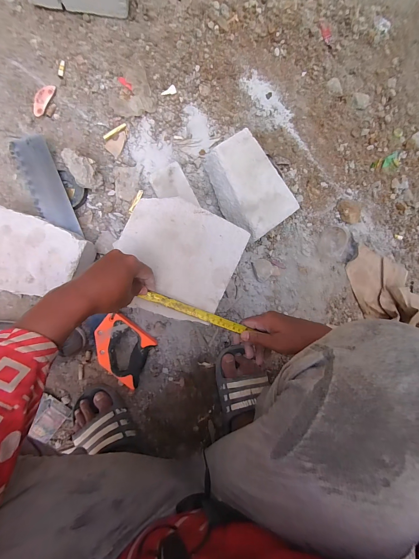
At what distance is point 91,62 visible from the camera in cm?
56.3

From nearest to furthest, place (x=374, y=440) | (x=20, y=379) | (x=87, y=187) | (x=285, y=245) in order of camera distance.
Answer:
1. (x=374, y=440)
2. (x=20, y=379)
3. (x=87, y=187)
4. (x=285, y=245)

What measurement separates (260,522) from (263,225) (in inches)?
17.60

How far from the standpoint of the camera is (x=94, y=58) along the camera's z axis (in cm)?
56.3

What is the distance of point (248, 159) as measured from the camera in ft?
1.72

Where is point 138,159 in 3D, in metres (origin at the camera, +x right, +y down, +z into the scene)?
(-0.161, -0.270, 0.578)

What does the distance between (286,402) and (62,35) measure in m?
0.82

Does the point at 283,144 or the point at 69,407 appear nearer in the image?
the point at 69,407

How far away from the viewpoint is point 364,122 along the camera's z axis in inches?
25.52

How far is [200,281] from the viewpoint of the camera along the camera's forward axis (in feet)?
1.45

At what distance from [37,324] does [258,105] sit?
2.143 feet

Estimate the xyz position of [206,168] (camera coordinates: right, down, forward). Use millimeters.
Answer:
(-8, -246, 571)

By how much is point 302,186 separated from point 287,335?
0.40 m

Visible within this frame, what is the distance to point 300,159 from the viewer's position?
63.2 centimetres

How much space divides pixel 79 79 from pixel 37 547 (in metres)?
0.78

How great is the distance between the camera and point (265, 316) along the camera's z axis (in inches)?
17.25

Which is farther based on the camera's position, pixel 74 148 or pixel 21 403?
pixel 74 148

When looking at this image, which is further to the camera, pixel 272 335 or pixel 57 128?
pixel 57 128

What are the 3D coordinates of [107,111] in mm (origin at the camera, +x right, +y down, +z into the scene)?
(-226, -370, 568)

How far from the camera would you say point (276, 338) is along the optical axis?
408 millimetres

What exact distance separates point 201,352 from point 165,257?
26.9 cm

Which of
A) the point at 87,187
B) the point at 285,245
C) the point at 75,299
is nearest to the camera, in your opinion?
the point at 75,299

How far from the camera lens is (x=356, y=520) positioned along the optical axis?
0.701 ft
